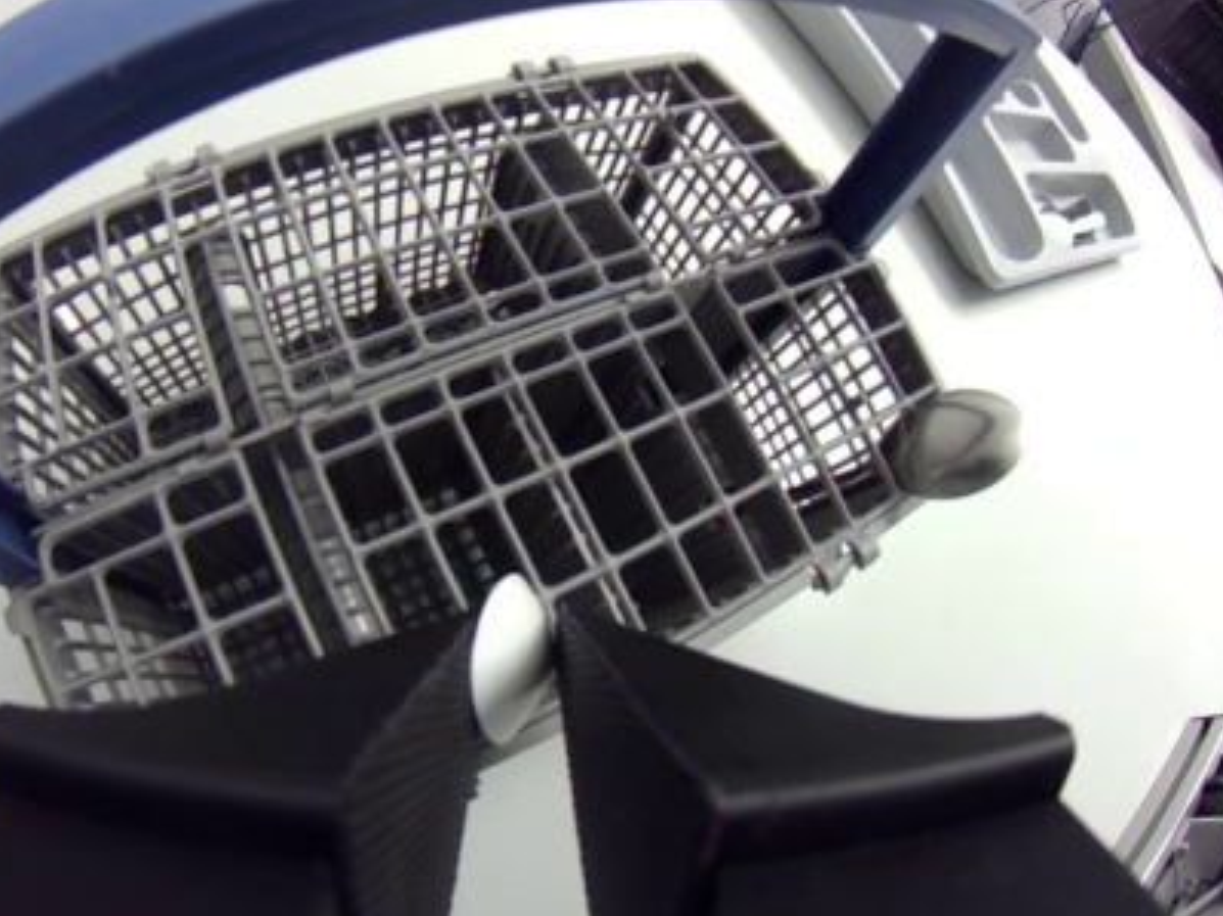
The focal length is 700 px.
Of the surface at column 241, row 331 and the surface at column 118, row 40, the surface at column 118, row 40 is higher.
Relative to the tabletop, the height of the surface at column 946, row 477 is 133mm.
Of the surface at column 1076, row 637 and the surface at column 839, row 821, the surface at column 839, row 821 is higher.
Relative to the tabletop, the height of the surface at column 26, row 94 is 214mm.
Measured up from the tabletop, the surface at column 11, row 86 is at 214mm.
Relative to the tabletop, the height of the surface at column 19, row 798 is 196mm.
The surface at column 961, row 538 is 0mm above the tabletop.
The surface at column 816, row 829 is 206mm above the tabletop.
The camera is 247mm above the tabletop.
